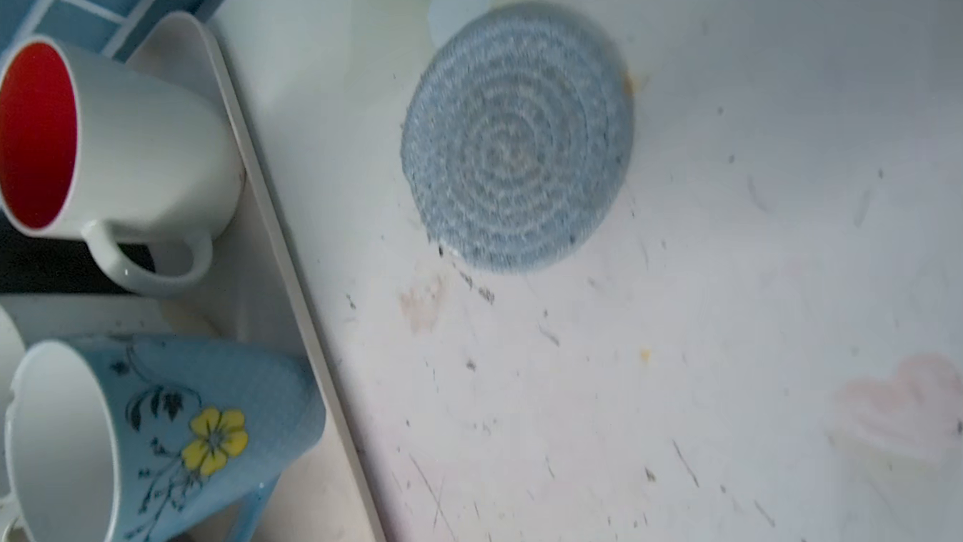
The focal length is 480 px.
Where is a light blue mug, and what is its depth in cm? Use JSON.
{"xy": [153, 428], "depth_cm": 17.2}
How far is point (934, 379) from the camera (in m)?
0.16
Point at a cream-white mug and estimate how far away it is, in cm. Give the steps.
Location: (115, 160)
Opposite edges: (73, 239), (149, 75)
Apparent size = sqrt((149 - 73)**2 + (239 - 75)**2) = 181 px
Real size ~ 8.3 cm
Depth = focal length * real size / apparent size = 480 * 8.3 / 181 = 22.0 cm
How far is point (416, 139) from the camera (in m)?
0.24
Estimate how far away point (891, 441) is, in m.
0.17
